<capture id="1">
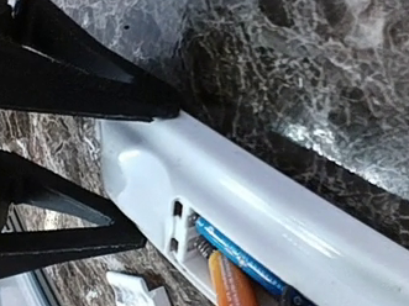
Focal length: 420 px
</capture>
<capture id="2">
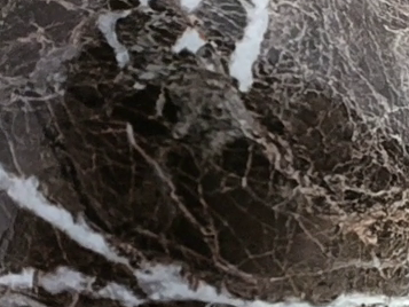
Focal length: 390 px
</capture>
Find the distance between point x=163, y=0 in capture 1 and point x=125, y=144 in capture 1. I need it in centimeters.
5.2
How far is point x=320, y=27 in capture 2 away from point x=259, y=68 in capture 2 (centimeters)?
2.0
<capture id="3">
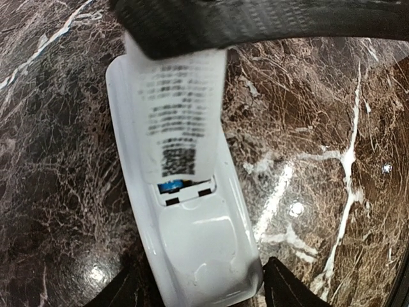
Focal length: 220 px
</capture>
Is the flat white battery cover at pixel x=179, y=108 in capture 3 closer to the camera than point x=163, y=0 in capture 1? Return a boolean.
true
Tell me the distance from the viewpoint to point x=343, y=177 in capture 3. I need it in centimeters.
12.2
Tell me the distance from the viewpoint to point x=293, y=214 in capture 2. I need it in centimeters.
9.6
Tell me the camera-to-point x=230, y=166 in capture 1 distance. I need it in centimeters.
10.8
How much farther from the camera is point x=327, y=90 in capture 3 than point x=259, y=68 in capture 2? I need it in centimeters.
4.3
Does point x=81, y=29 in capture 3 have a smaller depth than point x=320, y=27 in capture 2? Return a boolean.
false
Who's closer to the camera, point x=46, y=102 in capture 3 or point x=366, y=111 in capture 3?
point x=46, y=102 in capture 3
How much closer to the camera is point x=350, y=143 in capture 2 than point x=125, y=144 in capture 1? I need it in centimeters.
3.8
